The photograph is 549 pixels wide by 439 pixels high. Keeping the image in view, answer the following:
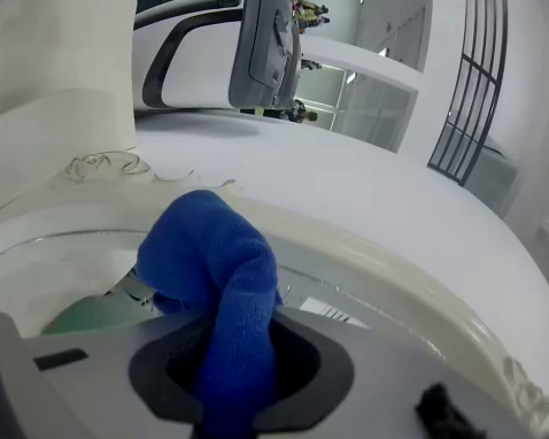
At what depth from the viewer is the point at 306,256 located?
140mm

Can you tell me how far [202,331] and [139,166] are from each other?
254 mm

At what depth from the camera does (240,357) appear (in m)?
0.065

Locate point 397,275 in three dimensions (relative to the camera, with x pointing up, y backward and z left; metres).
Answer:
(-0.044, -0.125, -0.099)

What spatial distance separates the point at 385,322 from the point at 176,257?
185 mm

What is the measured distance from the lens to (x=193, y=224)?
101 millimetres

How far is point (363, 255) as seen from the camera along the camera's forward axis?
0.134 meters

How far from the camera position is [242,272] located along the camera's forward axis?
9.3 cm

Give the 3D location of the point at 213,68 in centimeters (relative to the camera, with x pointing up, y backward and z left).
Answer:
(45.5, -39.7, 16.5)

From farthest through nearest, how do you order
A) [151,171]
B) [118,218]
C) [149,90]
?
1. [149,90]
2. [151,171]
3. [118,218]

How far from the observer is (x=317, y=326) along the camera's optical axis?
78mm

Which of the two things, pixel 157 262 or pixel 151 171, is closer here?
pixel 157 262

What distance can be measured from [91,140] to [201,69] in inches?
15.37

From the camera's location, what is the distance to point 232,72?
41.2 cm

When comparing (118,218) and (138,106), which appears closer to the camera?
(118,218)

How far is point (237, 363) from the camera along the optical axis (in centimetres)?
6.4

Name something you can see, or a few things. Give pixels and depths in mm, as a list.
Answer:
- cloth (218, 293): 94 mm

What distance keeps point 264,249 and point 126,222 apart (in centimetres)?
13.8
